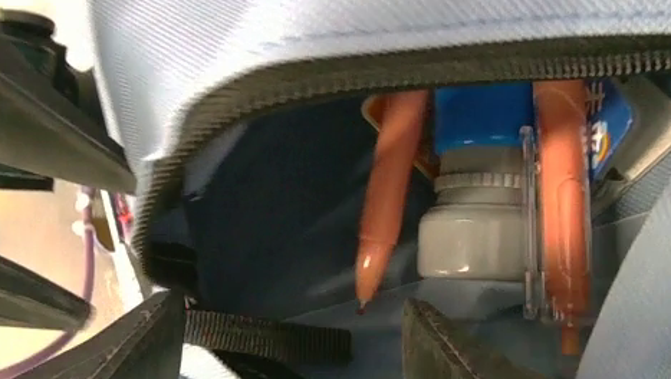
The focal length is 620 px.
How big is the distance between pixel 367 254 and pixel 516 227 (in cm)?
3.9

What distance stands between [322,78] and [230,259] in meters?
0.129

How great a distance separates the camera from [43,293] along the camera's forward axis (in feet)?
0.504

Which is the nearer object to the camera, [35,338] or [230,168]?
[230,168]

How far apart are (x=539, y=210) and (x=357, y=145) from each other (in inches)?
2.65

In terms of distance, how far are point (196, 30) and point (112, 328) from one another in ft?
0.248

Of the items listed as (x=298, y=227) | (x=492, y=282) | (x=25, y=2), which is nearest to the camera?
(x=492, y=282)

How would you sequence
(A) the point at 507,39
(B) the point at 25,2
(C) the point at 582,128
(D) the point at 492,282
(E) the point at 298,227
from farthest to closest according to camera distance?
(B) the point at 25,2
(E) the point at 298,227
(D) the point at 492,282
(C) the point at 582,128
(A) the point at 507,39

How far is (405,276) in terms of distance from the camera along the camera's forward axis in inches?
7.29

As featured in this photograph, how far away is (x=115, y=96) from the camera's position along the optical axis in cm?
17.8

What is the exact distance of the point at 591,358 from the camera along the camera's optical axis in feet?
0.361

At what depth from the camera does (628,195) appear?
0.155 meters

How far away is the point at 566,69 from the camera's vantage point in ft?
0.311

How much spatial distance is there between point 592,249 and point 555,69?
0.076 metres

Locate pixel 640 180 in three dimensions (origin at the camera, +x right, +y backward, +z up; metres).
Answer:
(0.073, -0.154, 0.002)

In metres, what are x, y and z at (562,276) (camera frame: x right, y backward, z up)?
(0.052, -0.144, -0.020)

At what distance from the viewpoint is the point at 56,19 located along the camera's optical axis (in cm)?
52.3

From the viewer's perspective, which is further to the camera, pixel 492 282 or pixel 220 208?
pixel 220 208

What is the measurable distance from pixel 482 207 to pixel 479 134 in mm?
18

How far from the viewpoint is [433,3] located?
0.087 metres

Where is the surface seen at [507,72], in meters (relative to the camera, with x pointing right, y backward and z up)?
(0.025, -0.093, 0.017)

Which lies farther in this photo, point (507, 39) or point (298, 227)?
point (298, 227)

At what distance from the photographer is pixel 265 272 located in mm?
205
